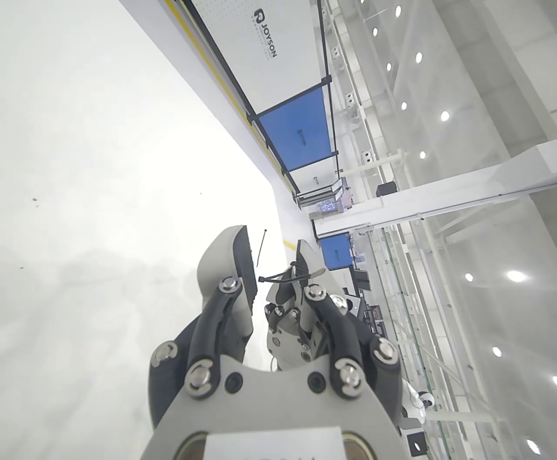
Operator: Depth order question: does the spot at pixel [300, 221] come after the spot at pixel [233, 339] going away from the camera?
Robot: yes
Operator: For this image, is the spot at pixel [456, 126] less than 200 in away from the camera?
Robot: yes
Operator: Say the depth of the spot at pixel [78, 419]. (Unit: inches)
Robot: 5.2
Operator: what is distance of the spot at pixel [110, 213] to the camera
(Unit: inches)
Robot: 7.5
